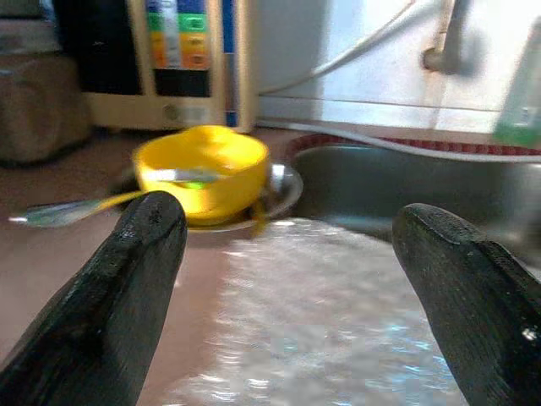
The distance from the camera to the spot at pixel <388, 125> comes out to 57.1 cm.
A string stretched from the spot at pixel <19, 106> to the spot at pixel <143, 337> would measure 37.2 cm.
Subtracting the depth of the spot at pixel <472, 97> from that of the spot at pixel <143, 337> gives -46.9 cm.
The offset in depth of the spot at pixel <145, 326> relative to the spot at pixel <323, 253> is -10.8 cm.
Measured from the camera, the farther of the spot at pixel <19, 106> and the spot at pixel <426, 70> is the spot at pixel <426, 70>.
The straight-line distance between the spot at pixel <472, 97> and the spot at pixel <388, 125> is 13.4 cm.
